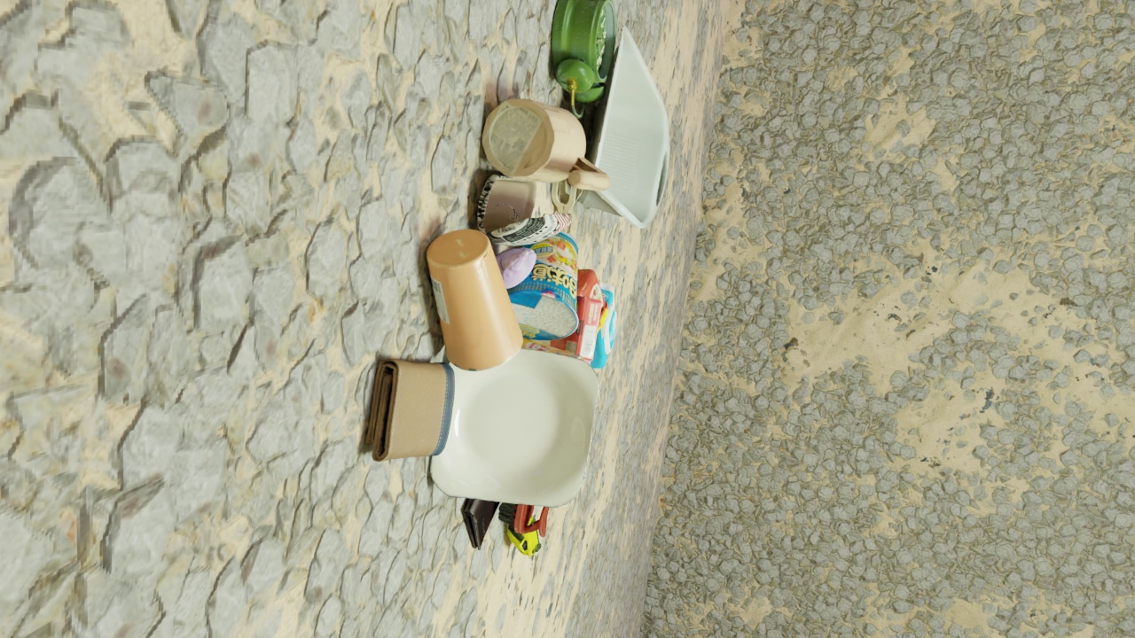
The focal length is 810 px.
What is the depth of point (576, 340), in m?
1.018
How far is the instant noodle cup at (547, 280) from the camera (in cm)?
96.8
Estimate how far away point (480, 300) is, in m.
0.732
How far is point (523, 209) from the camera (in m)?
0.845
